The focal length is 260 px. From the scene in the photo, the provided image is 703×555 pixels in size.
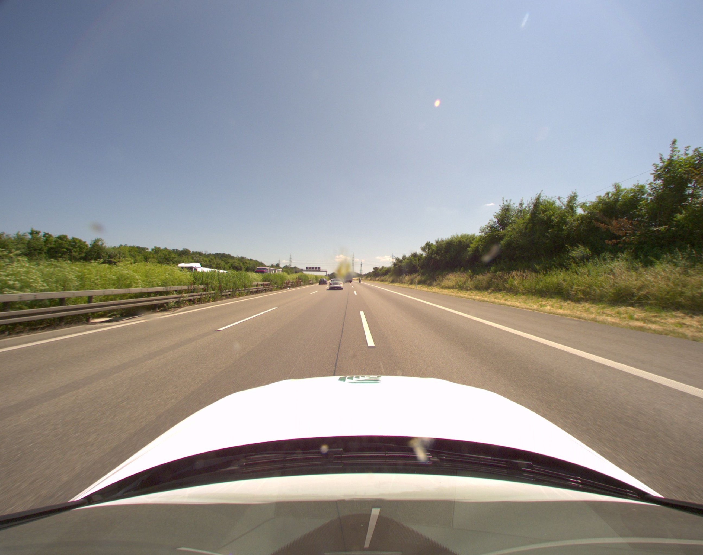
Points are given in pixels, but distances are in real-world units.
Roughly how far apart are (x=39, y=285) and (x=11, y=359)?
12.9ft

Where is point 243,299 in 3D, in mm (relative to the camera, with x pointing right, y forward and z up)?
(-8631, 20055, -1741)

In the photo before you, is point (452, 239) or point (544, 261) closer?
point (544, 261)

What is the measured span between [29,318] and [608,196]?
27772 millimetres

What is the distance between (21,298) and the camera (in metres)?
7.16

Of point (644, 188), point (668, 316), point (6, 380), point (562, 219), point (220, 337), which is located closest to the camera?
point (6, 380)

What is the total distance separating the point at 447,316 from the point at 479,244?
23789mm

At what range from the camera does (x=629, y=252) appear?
14.1 m

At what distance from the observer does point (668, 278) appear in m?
9.79

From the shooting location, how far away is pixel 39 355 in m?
5.49

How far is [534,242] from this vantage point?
809 inches

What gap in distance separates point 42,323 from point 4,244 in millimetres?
31260

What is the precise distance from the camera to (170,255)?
170 feet

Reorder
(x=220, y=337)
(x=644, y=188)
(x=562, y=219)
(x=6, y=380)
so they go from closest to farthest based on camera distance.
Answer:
(x=6, y=380) → (x=220, y=337) → (x=644, y=188) → (x=562, y=219)

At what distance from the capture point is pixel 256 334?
735cm

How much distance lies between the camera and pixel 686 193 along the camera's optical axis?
13.5 meters

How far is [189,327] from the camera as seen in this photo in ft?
28.3

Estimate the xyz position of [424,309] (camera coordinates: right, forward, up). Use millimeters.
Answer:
(3166, 12257, -1556)

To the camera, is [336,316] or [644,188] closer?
[336,316]

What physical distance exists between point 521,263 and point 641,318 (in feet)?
47.5

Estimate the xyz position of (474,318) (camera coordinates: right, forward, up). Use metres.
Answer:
(4.34, 9.65, -1.54)

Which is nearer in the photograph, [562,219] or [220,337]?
[220,337]

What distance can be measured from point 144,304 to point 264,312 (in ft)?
16.0
